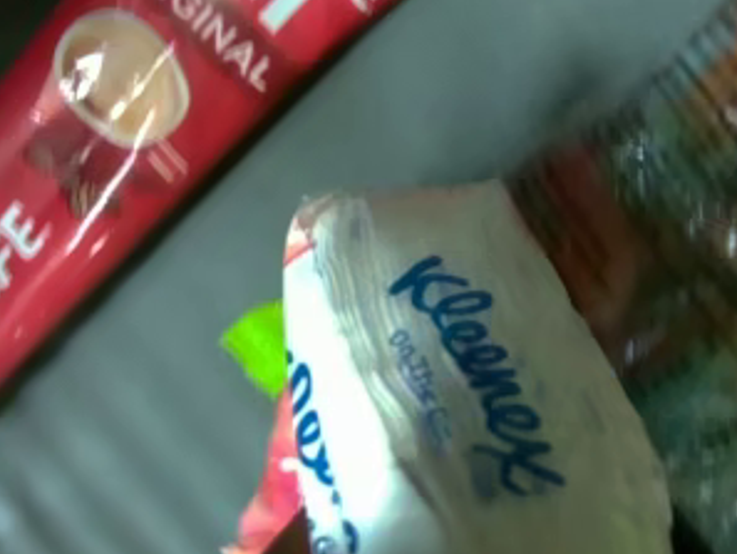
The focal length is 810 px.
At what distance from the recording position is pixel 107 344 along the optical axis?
14.2 cm

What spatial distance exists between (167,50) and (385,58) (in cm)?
2.9

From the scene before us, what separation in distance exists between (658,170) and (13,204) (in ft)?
0.30

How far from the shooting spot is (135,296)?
0.451 ft

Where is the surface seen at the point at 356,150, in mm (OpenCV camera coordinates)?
(-1, -19, 120)

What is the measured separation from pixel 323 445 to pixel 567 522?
0.075 feet

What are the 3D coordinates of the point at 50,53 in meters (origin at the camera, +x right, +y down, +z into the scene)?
(-0.042, -0.030, 0.114)

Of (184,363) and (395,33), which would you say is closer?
(395,33)

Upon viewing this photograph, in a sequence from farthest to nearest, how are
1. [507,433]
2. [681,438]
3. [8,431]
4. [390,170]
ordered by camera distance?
[8,431] → [390,170] → [681,438] → [507,433]

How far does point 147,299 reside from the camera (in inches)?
5.40

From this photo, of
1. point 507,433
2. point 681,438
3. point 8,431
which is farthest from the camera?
point 8,431

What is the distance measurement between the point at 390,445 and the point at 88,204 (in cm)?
6.8

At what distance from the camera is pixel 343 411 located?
0.07 metres

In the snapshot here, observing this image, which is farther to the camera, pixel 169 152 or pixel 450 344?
pixel 169 152

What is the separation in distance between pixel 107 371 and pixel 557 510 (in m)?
0.10

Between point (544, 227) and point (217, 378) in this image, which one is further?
point (217, 378)

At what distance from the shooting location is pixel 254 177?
126 mm

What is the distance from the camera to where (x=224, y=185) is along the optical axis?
0.417 feet

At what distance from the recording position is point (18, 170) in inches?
4.77

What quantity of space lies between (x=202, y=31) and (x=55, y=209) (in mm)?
35

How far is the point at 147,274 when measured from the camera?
0.14m

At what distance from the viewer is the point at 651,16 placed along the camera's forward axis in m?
0.10

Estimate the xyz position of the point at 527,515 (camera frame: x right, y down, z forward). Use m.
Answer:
(0.014, 0.020, 0.069)
